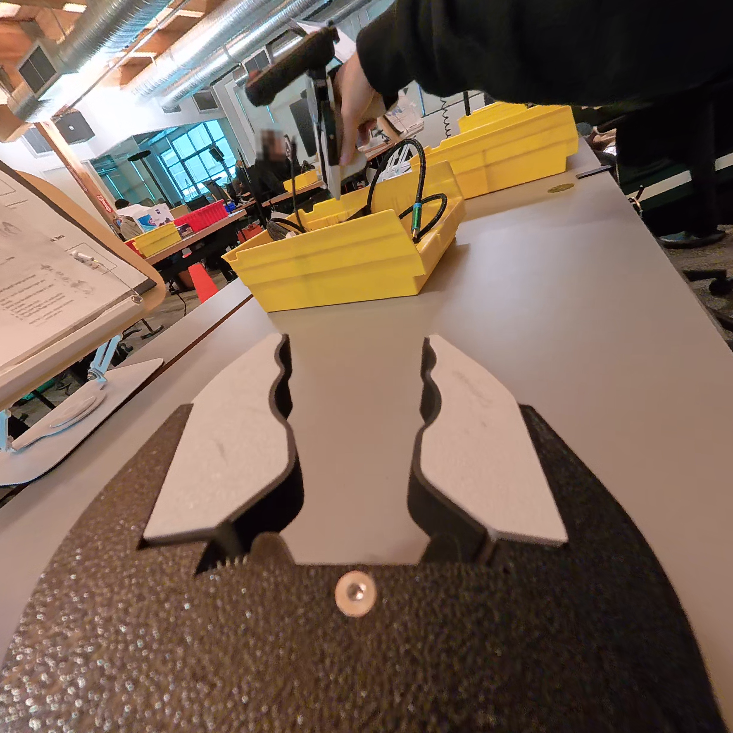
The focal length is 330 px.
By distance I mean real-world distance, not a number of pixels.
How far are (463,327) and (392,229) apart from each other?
0.128 meters

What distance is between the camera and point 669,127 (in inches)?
29.38

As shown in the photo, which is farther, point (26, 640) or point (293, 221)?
point (293, 221)

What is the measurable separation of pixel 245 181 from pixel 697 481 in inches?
166.59

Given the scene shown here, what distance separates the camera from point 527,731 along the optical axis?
0.038 m

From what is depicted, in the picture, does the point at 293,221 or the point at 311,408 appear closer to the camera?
the point at 311,408

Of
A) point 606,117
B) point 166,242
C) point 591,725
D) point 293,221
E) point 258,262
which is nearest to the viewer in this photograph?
point 591,725

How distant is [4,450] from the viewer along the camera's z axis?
15.84 inches

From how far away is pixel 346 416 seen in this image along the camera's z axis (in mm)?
264

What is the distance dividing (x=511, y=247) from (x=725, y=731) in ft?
1.453

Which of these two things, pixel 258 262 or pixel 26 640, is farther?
pixel 258 262

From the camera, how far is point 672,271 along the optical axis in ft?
0.898

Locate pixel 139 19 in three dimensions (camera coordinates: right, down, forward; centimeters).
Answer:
(-233.7, -357.1, 333.0)

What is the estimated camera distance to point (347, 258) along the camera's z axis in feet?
1.297

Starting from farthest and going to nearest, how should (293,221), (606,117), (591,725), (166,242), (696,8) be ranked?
(166,242), (606,117), (293,221), (696,8), (591,725)

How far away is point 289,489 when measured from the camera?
0.230 feet

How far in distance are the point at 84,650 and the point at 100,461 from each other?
0.380m

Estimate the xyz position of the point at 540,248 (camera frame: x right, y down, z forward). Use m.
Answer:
(0.198, -0.136, 0.386)

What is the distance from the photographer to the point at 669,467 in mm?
159

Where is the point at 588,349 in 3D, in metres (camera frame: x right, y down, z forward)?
(0.154, -0.013, 0.236)

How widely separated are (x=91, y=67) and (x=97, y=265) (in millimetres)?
5613

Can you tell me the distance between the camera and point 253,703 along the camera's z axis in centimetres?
3.9

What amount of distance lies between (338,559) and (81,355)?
15.16 inches
